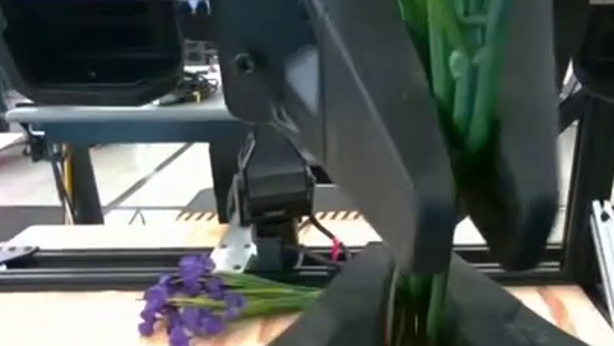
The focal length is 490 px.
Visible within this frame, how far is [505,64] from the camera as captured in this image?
6.3 centimetres

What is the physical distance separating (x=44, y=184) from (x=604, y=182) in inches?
142.03

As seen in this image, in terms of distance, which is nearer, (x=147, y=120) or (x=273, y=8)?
(x=273, y=8)

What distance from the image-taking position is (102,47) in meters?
0.132

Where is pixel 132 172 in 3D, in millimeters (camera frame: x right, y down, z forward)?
(-1198, -5, 3550)

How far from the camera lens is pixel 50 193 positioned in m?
3.309

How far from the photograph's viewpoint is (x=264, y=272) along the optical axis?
58.6 centimetres

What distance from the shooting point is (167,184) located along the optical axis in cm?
331.2

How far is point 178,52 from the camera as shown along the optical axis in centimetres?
13.3

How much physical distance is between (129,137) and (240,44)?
85.2 centimetres

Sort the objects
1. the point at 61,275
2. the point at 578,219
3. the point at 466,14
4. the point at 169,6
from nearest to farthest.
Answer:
the point at 466,14
the point at 169,6
the point at 578,219
the point at 61,275

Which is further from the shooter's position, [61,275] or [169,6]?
[61,275]

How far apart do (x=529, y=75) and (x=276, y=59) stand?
0.190 ft

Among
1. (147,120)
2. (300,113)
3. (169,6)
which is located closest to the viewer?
(300,113)

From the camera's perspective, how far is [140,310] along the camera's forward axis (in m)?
0.561

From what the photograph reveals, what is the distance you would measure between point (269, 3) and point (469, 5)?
0.155 ft

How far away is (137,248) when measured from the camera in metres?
0.669

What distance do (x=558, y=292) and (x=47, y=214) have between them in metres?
3.055

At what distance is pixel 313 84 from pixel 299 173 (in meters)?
0.454

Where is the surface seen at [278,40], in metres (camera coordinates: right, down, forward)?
(-0.006, -0.028, 0.104)

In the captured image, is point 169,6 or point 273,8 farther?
point 169,6

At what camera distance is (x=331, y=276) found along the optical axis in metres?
0.578

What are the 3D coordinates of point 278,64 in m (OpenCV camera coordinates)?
(-0.006, -0.023, 0.107)
